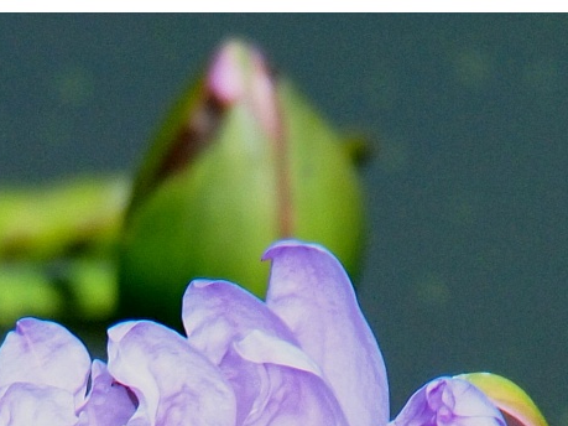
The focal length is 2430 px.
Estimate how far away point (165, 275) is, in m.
0.512
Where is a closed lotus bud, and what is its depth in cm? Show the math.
Pixel: (236, 187)
Endpoints: (121, 308), (312, 109)
Size in pixels = sqrt((312 - 121)^2 + (308 - 109)^2) = 276 px
Real size ≈ 5.7 cm
Depth = focal length * real size / size in pixels = 2430 * 5.7 / 276 = 50.2 cm
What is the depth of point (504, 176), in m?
0.641
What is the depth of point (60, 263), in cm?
60.6
